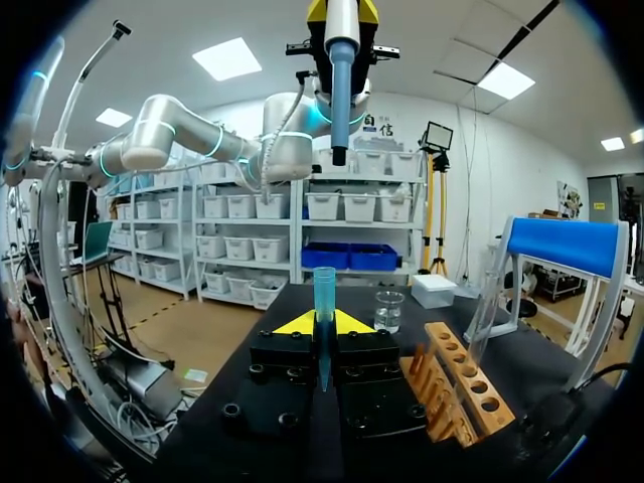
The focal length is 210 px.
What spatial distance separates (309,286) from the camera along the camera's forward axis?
746 mm

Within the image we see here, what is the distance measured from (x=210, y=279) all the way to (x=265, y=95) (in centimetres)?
244.2

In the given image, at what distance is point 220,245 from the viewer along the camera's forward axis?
6.769 ft

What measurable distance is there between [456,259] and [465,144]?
59.52 inches

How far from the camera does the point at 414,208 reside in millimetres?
2134

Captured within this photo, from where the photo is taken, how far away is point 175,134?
393mm

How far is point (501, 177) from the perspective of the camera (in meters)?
2.155

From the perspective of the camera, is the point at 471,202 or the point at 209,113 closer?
the point at 471,202

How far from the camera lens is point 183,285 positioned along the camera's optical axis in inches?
81.41

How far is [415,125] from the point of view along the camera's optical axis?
2222 mm

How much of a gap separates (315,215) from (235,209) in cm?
84.3

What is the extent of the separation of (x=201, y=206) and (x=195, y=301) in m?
1.188

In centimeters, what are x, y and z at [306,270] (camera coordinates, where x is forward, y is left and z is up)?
(192.5, 18.3, -32.3)

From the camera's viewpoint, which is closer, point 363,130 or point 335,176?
point 335,176

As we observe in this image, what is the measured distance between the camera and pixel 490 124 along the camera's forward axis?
2.096 meters

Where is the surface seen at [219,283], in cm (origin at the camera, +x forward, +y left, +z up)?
(207.5, 116.3, -52.9)

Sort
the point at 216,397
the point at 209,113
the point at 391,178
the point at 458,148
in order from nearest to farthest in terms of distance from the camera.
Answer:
the point at 216,397 → the point at 391,178 → the point at 458,148 → the point at 209,113

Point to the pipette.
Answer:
(341, 70)
